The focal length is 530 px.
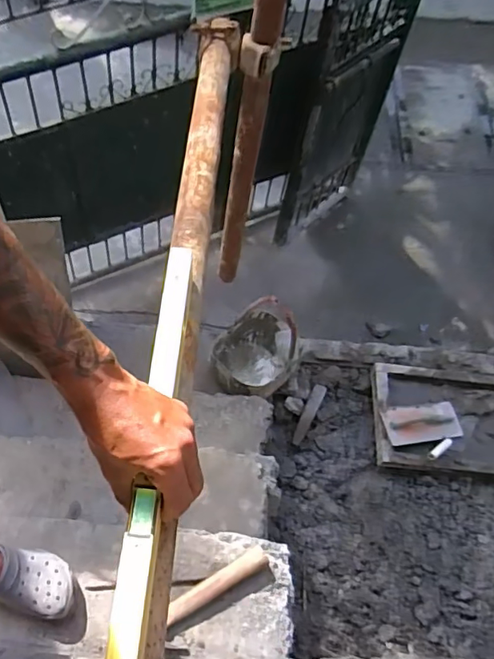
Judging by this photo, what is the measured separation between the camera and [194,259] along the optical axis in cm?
65.7

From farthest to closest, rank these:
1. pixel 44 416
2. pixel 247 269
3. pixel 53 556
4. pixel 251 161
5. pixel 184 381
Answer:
1. pixel 247 269
2. pixel 44 416
3. pixel 251 161
4. pixel 53 556
5. pixel 184 381

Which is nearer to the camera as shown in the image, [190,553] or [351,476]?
[190,553]

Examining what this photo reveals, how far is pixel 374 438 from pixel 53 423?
114.3 cm

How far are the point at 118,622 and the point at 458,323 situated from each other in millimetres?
2256

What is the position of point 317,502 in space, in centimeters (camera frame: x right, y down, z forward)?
(23.0, 60.7, 181.7)

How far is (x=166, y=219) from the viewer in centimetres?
242.9

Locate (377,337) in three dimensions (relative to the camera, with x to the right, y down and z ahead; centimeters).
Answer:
(51.0, 6.2, 232.6)

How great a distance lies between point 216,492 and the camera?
4.405 ft

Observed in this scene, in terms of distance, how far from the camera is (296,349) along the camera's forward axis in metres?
1.947

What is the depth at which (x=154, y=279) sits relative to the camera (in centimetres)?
236.4

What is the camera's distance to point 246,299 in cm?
243.8

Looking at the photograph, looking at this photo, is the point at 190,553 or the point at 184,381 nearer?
the point at 184,381

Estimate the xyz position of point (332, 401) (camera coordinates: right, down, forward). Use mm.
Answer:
(303, 292, 2057)

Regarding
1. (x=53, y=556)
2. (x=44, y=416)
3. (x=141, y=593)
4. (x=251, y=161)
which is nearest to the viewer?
(x=141, y=593)

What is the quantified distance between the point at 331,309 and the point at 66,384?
2.050 m

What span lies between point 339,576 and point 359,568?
0.238 ft

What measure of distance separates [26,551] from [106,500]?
1.295 feet

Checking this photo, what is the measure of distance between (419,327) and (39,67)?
1690mm

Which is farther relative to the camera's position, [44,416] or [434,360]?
[434,360]

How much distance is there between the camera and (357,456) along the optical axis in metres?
1.944

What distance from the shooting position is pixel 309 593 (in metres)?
1.624

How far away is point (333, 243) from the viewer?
2652 millimetres
